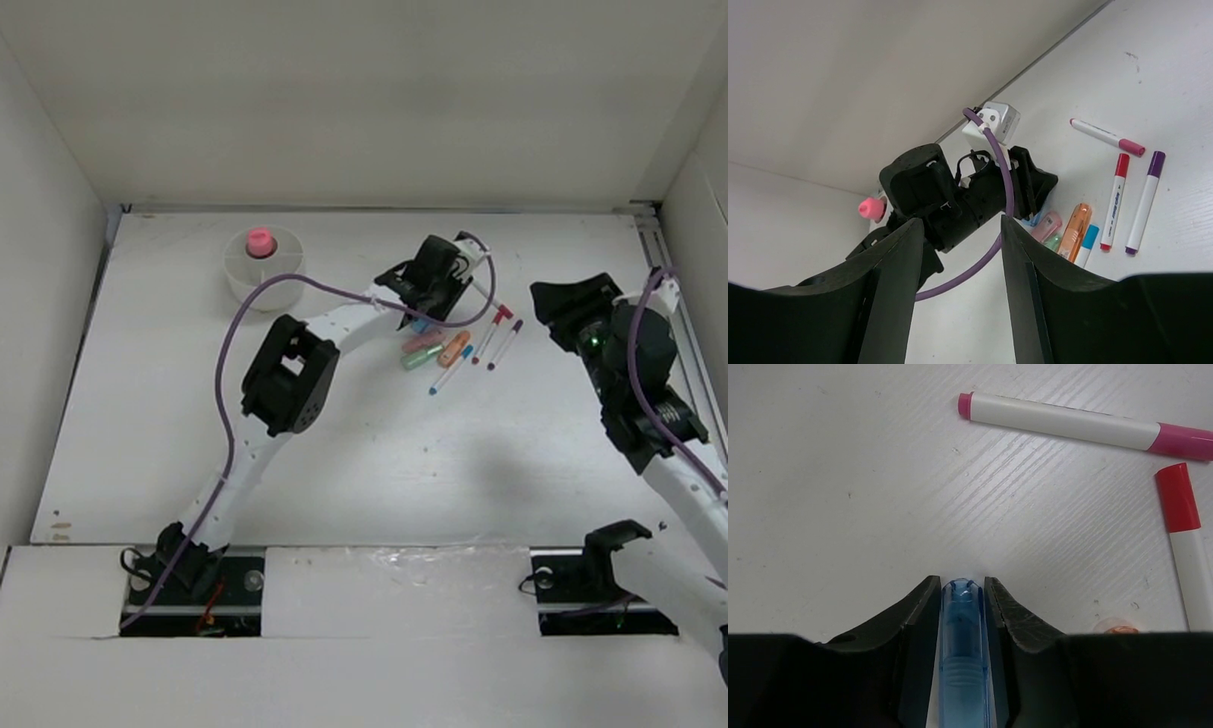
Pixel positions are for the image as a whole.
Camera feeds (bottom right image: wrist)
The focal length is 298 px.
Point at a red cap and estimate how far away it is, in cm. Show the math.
Location: (1180, 508)
Opposite edges: (1169, 466), (1184, 531)
Apparent span = sqrt((1184 - 1169)^2 + (531 - 466)^2) = 67 px
Physical span ≈ 3.1 cm
Distance from the camera = focal length * physical span / apparent span = 298 * 3.1 / 67 = 13.8 cm
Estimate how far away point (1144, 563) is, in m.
0.143
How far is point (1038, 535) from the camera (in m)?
0.148
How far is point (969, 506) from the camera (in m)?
0.151
